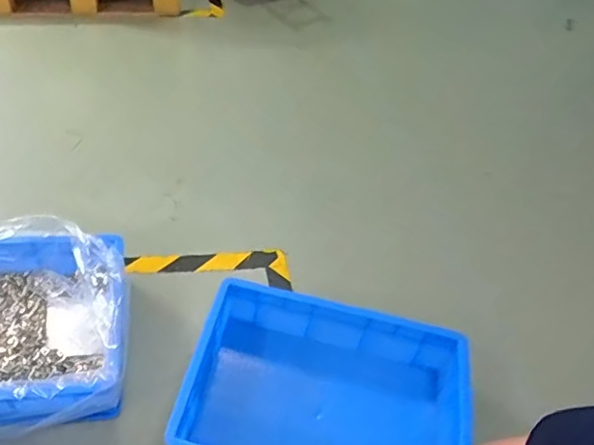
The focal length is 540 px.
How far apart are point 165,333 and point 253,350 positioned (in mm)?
172

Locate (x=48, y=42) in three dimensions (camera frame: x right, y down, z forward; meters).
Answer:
(-0.782, -0.563, 1.675)

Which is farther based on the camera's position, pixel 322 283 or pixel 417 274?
pixel 417 274

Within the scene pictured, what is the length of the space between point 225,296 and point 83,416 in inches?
11.38

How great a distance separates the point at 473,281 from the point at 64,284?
1.363 metres

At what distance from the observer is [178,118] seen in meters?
1.890

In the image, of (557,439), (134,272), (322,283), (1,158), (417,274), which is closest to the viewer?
(557,439)

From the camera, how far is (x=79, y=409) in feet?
2.499

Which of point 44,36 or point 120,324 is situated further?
point 44,36

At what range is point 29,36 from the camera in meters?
1.638

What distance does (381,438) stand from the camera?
857mm

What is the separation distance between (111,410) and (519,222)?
4.158 ft

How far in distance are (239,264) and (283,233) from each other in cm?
43.0

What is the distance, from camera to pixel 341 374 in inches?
35.58

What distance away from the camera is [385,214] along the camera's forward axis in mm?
1708

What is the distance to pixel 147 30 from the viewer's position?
1.767m

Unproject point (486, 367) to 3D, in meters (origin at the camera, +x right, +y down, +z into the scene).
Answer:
(0.516, 0.403, 1.530)

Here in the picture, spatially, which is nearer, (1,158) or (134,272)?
(134,272)

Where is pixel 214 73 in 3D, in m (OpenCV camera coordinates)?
(-0.279, -0.493, 1.829)

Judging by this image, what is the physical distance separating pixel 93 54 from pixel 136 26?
0.168 meters

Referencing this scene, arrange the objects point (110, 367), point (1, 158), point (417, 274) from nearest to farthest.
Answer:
point (110, 367)
point (1, 158)
point (417, 274)

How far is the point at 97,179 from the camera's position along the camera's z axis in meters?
1.284

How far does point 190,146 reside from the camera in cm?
193.7
